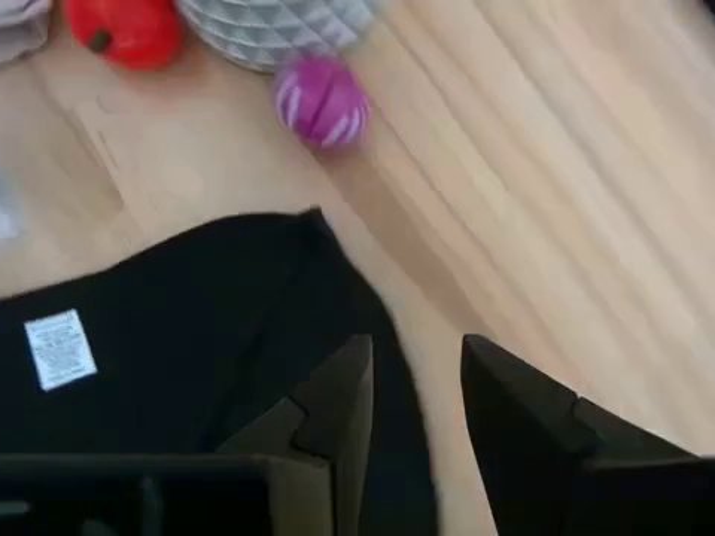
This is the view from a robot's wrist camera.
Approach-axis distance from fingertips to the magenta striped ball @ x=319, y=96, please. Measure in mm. Depth-wise, along the approach, the magenta striped ball @ x=319, y=96 lies in front of the fingers by 180 mm.
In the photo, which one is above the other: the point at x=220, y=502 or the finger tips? In the photo, the finger tips are above the point at x=220, y=502.
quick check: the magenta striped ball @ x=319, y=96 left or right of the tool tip Relative to the gripper, the magenta striped ball @ x=319, y=96 is on the left.
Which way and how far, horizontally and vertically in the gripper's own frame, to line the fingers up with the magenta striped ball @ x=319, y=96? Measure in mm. The in-plane displacement from the gripper axis to the magenta striped ball @ x=319, y=96 amounts to 42 mm to the left and 54 mm up.
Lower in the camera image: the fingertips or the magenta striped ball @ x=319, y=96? In the camera image, the fingertips appear lower than the magenta striped ball @ x=319, y=96.
